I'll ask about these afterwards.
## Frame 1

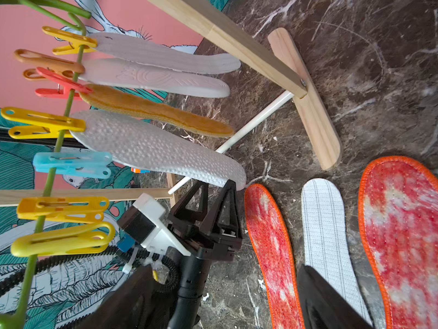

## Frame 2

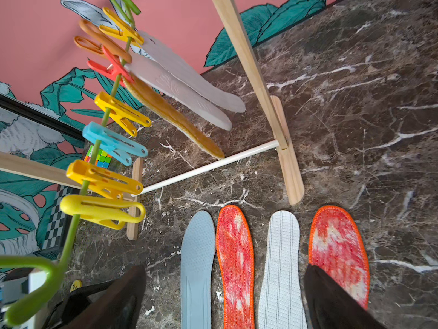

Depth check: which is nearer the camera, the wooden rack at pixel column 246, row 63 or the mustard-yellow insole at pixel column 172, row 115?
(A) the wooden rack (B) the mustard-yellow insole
A
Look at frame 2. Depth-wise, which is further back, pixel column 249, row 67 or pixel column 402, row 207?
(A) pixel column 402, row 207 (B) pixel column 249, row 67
A
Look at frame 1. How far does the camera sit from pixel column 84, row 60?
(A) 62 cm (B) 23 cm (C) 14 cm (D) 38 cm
B
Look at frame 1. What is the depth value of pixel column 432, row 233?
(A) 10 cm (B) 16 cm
B
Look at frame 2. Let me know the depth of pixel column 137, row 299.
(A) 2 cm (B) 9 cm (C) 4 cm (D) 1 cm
B
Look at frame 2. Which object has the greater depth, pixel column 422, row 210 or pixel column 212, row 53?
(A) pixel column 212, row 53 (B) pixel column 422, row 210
A
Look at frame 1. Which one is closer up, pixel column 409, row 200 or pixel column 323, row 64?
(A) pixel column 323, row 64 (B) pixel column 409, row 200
B
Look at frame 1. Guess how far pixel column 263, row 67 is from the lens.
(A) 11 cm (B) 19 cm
B
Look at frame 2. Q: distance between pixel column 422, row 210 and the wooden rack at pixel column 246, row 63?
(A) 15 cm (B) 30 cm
B
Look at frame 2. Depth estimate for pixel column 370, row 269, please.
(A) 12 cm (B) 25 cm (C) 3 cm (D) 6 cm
B
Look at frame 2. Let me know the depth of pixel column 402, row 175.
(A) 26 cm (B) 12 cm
A
